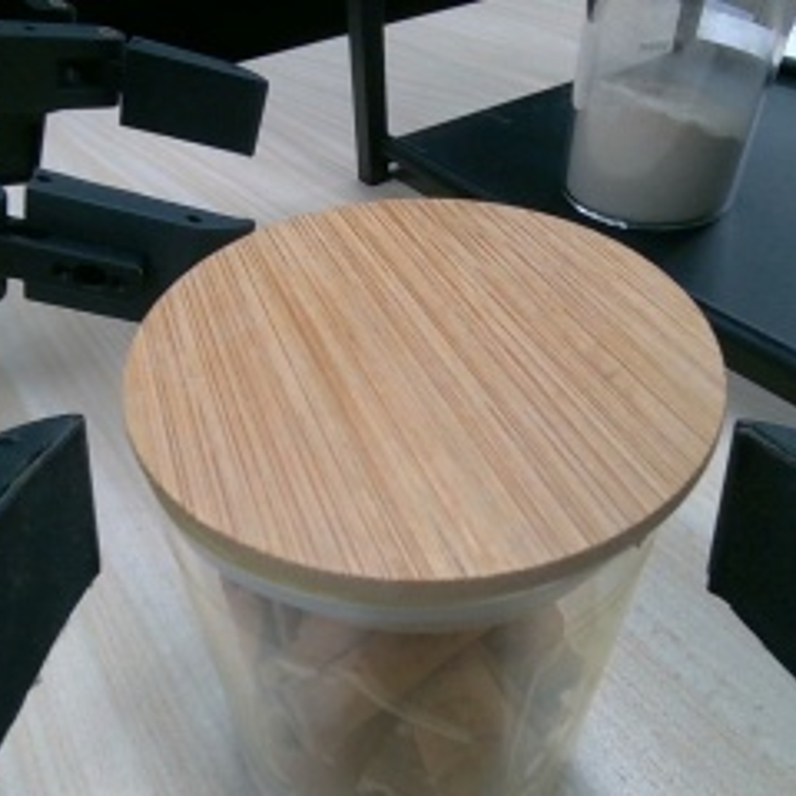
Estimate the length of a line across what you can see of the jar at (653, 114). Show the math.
Physical size ≈ 5.9 cm
Opposite edges: (575, 114), (757, 114)
Apparent size = 757 − 575 = 182 px
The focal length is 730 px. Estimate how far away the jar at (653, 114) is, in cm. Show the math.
Distance = focal length × physical size ÷ apparent size = 730 × 5.9 ÷ 182 = 23.7 cm
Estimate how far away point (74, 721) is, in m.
0.155
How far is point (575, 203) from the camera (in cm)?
27.6
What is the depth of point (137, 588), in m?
0.179
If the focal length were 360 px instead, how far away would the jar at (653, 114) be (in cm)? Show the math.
Distance = focal length × physical size ÷ apparent size = 360 × 5.9 ÷ 182 = 11.7 cm
